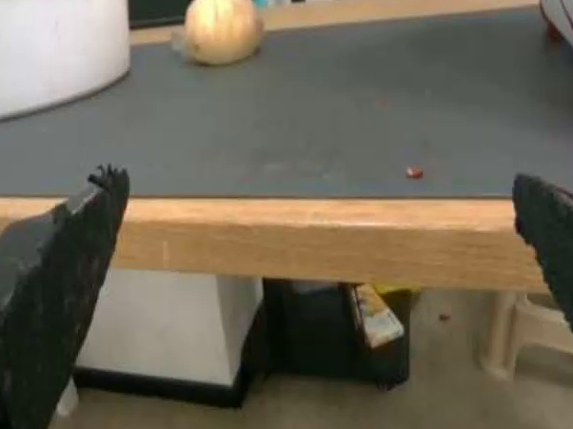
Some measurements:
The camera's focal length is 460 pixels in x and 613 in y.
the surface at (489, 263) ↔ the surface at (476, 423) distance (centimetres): 103.7
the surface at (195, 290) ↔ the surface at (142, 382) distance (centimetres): 30.8
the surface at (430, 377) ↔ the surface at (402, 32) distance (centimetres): 91.3
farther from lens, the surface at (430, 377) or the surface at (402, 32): surface at (430, 377)
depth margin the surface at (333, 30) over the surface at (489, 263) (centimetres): 33.9
